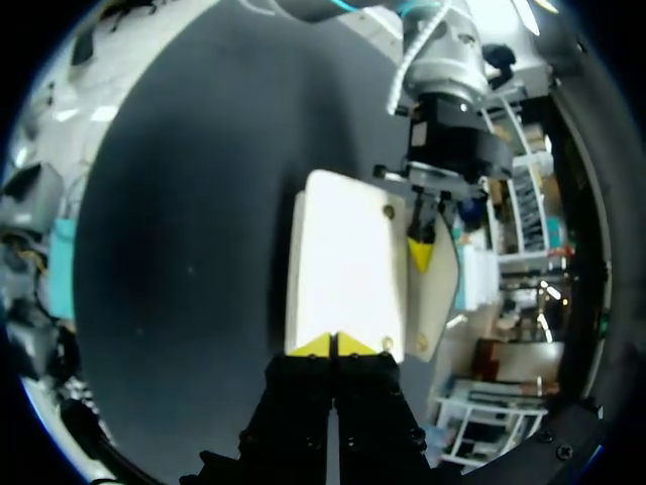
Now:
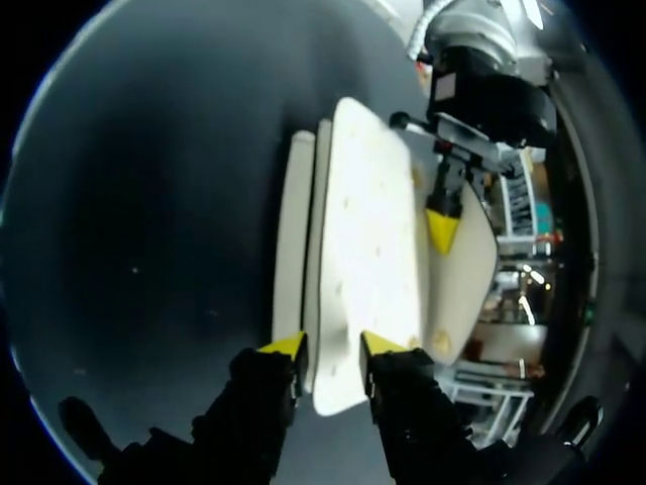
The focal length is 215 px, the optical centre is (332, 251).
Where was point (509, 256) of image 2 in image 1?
[525, 273]
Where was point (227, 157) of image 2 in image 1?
[248, 207]
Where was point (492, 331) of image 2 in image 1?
[509, 351]
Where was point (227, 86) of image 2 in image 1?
[244, 156]
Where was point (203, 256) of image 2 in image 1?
[234, 267]
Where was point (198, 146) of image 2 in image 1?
[229, 200]
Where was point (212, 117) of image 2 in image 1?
[236, 181]
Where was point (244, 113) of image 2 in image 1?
[257, 176]
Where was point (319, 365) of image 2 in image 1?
[298, 335]
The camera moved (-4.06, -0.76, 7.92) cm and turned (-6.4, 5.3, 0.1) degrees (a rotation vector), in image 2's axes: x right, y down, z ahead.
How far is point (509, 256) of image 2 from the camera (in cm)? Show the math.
Same point in image 1: (525, 273)
Lens distortion: too large to triangulate
Estimated depth ≈ 252.8 cm
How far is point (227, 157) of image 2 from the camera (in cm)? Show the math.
Same point in image 1: (248, 207)
Lens distortion: too large to triangulate
Estimated depth ≈ 11.8 cm
